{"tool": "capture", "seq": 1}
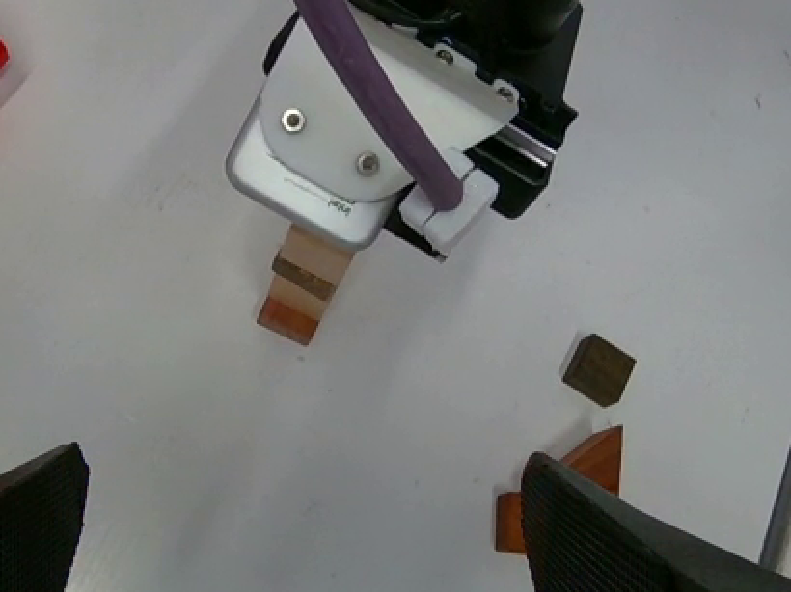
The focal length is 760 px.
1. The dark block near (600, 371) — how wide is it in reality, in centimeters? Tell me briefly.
3.5 centimeters, roughly.
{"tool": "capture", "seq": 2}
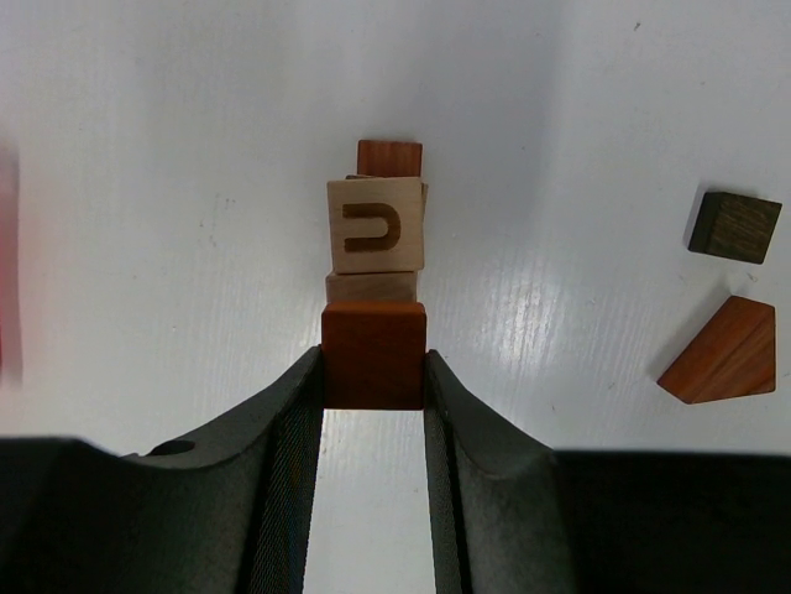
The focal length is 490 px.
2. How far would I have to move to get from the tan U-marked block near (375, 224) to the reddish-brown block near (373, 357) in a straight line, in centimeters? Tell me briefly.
~4.2 centimeters
